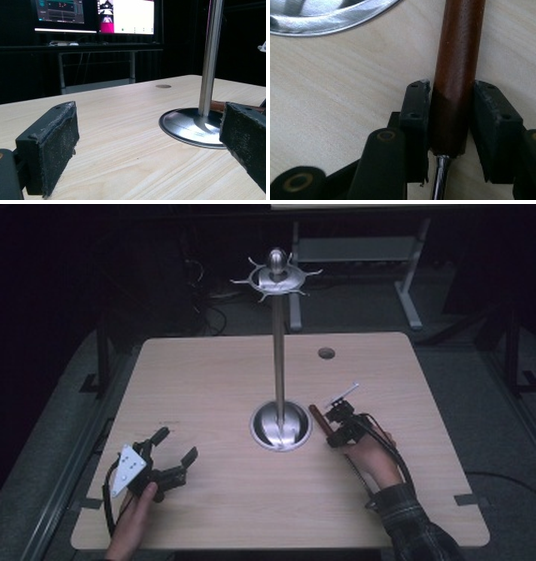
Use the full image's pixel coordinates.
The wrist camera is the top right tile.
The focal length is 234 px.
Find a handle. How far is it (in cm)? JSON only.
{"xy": [460, 60], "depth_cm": 8.6}
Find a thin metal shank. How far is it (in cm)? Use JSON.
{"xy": [440, 183], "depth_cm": 8.5}
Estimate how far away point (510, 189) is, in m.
0.110
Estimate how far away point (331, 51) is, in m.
0.118
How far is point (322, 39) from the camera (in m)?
0.119
